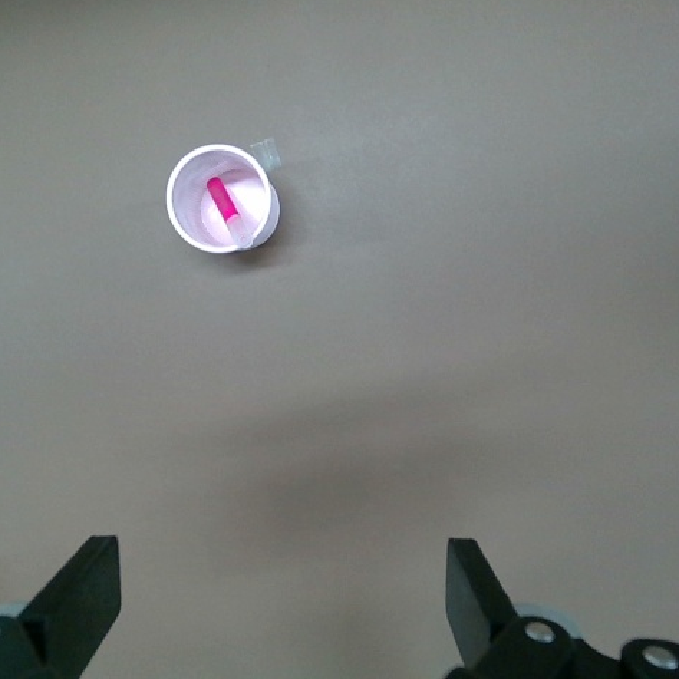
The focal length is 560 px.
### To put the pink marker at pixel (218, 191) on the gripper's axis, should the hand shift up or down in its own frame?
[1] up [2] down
[1]

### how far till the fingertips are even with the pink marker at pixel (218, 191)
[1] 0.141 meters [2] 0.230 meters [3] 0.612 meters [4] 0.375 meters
[4]

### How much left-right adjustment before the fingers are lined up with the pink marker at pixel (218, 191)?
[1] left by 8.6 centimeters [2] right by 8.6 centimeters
[1]

